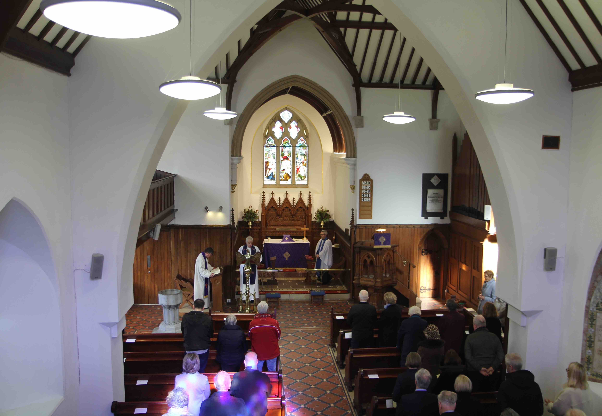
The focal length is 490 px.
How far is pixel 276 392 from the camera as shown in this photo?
5.81 metres

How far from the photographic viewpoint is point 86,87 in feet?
17.9

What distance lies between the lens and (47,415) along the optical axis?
505 cm

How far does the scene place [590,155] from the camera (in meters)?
5.82

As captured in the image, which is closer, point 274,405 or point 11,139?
point 11,139

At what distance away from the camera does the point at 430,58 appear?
19.7 ft

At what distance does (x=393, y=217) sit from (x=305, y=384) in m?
5.99

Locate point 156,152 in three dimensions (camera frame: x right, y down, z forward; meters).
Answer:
(-1.67, -0.64, 5.67)

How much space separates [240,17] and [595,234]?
15.6 feet

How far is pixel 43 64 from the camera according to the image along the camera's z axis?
4816mm

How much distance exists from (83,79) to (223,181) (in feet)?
22.1

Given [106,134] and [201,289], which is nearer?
[106,134]

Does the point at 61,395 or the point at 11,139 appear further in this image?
the point at 61,395

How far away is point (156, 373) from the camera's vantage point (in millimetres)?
6676

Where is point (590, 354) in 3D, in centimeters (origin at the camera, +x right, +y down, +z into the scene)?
(349, 176, 592)

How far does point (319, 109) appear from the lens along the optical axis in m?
15.0

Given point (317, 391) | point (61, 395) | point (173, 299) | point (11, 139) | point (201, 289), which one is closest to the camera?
point (11, 139)

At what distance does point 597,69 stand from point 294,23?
8.18m

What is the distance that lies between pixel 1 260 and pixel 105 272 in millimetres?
1042

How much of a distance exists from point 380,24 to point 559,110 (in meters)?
5.47

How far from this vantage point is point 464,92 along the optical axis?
5.88 m

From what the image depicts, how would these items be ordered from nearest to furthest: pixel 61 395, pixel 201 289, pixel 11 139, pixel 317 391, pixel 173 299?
pixel 11 139, pixel 61 395, pixel 317 391, pixel 173 299, pixel 201 289

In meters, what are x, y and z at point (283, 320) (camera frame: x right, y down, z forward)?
(-0.40, 2.53, 11.11)
